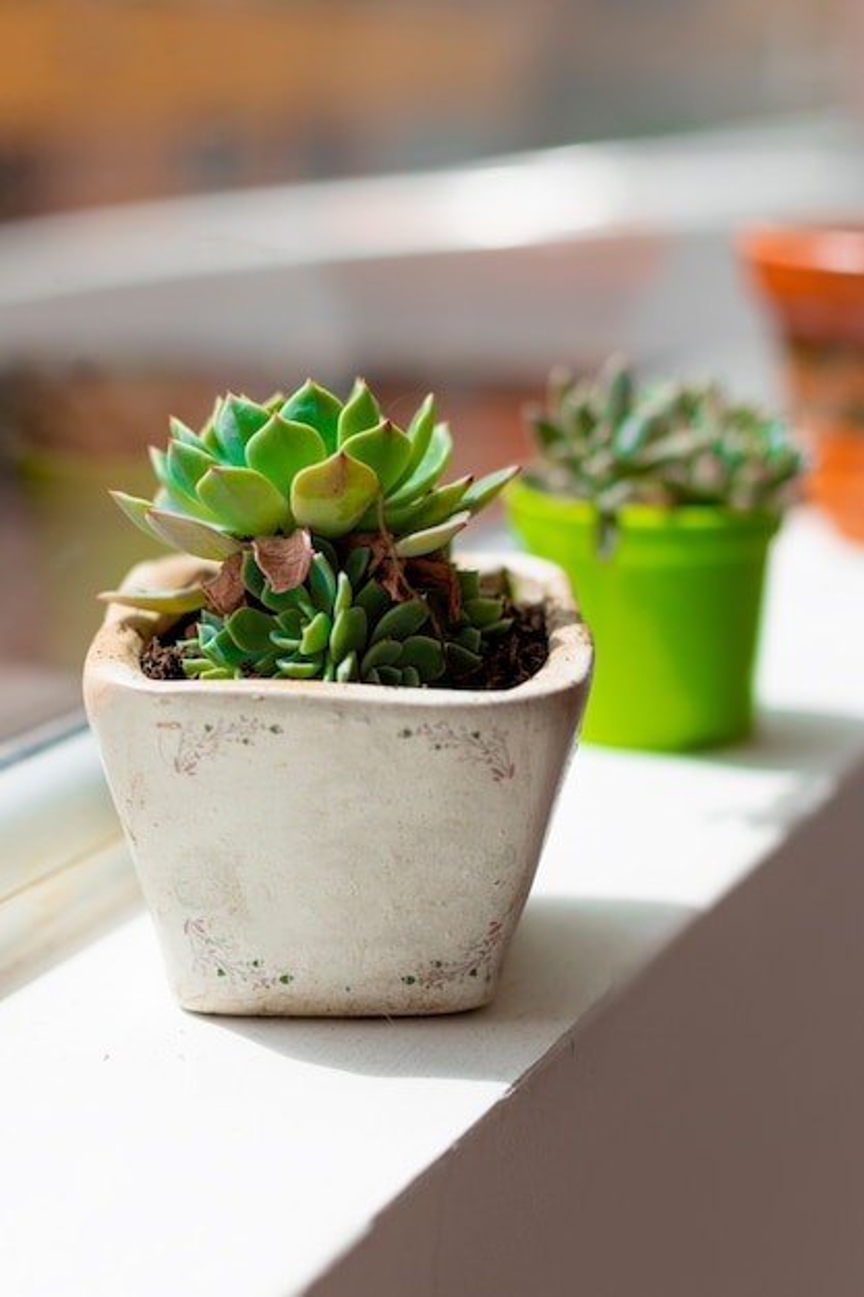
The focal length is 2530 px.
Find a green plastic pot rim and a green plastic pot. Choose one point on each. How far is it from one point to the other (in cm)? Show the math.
Green plastic pot rim: at (651, 514), depth: about 68.7 cm
Green plastic pot: at (659, 614), depth: about 69.1 cm
Offset across the image: about 2.7 cm
Depth offset = 69.1 - 68.7 = 0.4 cm
Total distance = sqrt(offset across the image^2 + depth offset^2) = sqrt(2.7^2 + 0.4^2) = 2.7 cm
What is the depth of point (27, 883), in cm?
59.9
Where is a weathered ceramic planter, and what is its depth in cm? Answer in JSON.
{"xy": [334, 821], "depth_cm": 52.2}
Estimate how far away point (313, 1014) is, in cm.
55.0
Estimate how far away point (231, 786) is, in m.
0.519
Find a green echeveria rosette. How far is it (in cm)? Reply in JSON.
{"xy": [320, 541], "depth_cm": 53.7}
